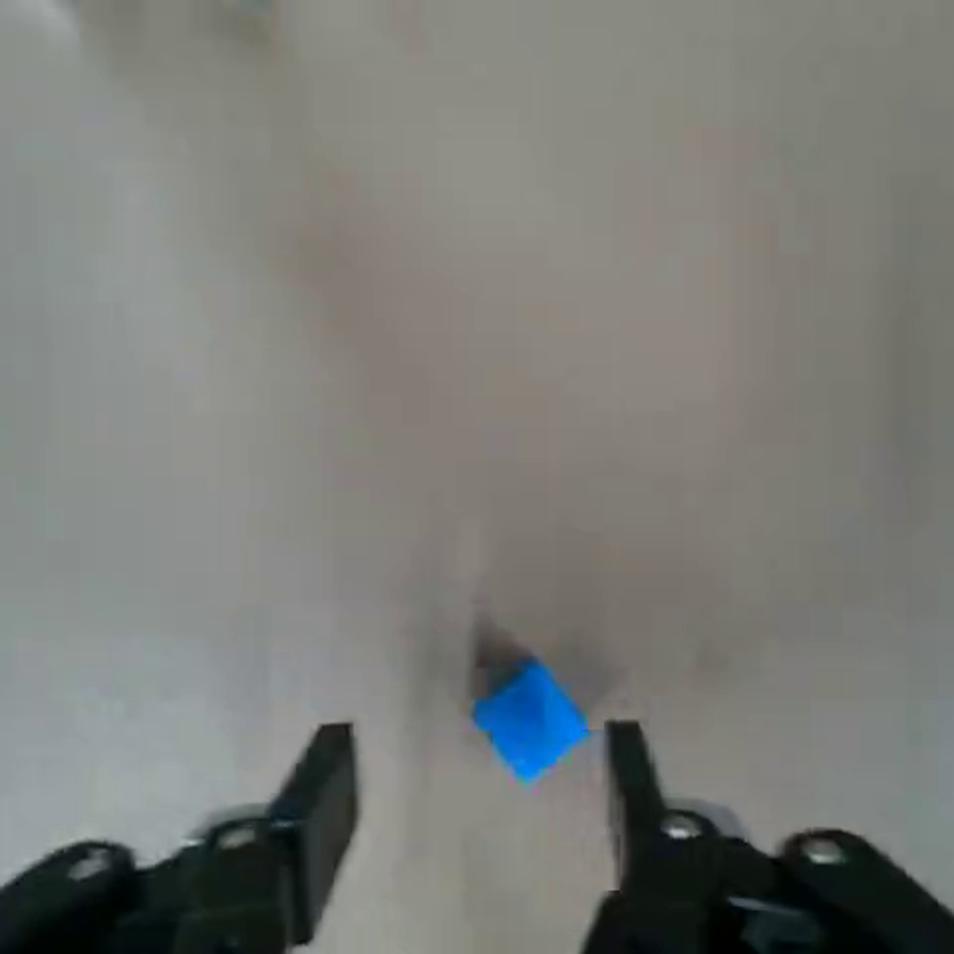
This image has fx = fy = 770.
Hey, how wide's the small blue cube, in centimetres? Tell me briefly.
About 2.1 cm.

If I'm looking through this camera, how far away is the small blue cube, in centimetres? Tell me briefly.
About 18.4 cm.

